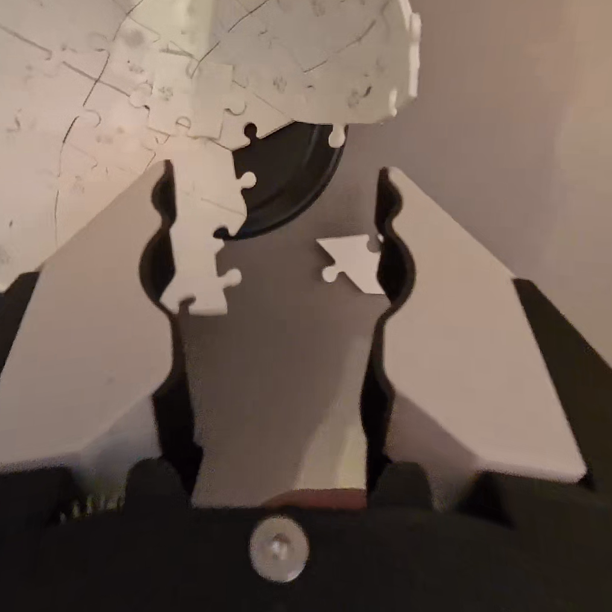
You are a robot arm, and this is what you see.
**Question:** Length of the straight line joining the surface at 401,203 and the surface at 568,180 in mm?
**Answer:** 82

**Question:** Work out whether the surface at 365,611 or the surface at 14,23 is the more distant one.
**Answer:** surface at 14,23

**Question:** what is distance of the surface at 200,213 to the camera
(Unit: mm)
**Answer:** 157

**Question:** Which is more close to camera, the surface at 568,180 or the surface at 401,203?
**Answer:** surface at 401,203

